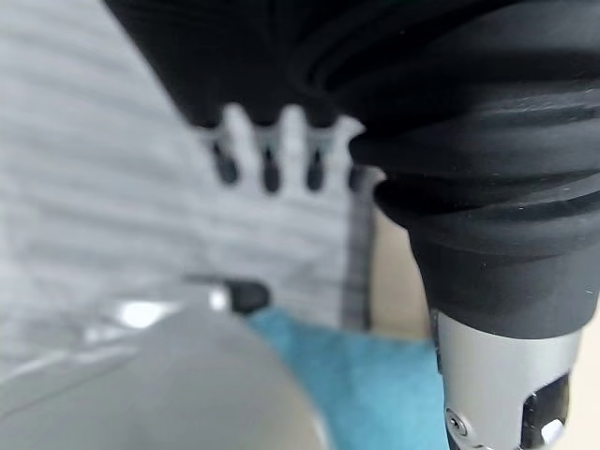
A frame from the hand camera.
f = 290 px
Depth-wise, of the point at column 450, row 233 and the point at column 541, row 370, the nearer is the point at column 450, row 233.
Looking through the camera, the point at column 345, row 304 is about sixty-eight centimetres away.
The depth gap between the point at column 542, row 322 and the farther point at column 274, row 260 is fifty-two centimetres.
